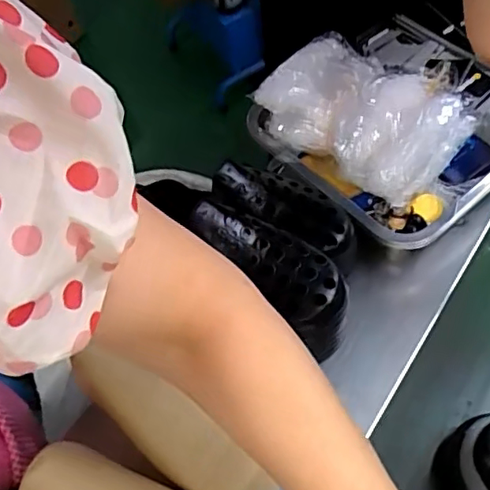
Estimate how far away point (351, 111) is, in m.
0.585
